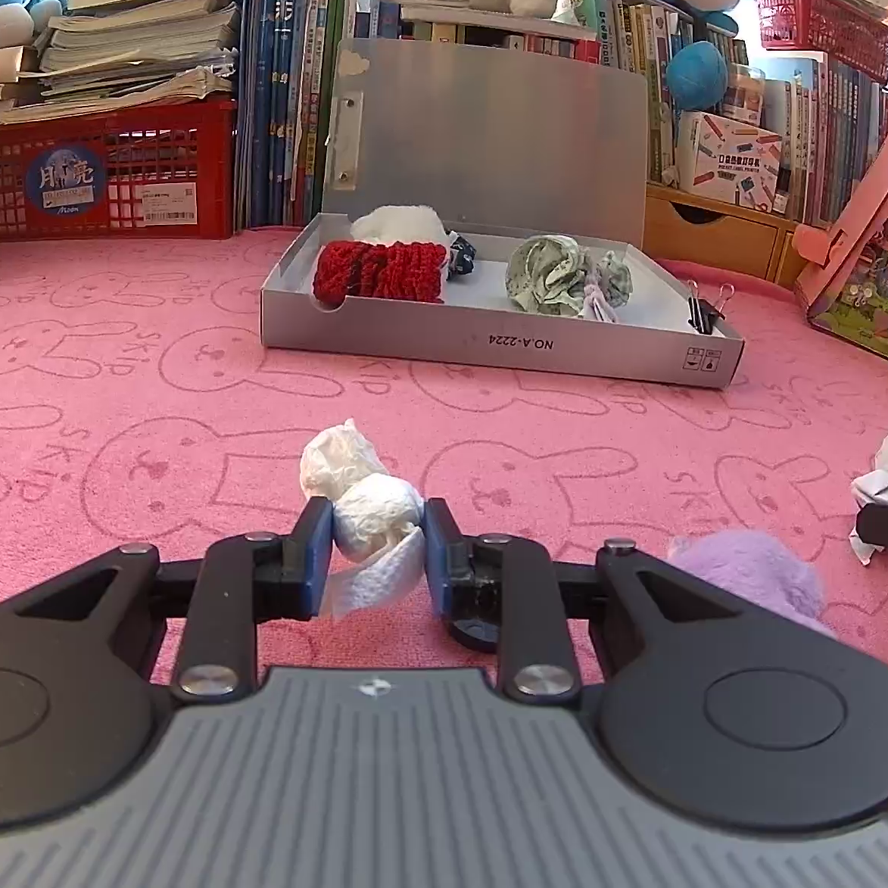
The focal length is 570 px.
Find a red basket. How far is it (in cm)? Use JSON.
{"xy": [90, 176], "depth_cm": 50.5}
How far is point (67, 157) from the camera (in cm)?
49.3
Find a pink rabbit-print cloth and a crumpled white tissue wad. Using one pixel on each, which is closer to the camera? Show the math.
Pink rabbit-print cloth: pixel (76, 396), depth ≈ 26.0 cm
Crumpled white tissue wad: pixel (350, 463), depth ≈ 15.9 cm
Compare the depths: 15.9 < 26.0
Answer: crumpled white tissue wad
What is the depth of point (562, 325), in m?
0.30
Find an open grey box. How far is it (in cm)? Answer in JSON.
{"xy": [499, 347], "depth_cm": 30.9}
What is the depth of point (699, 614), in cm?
7.4
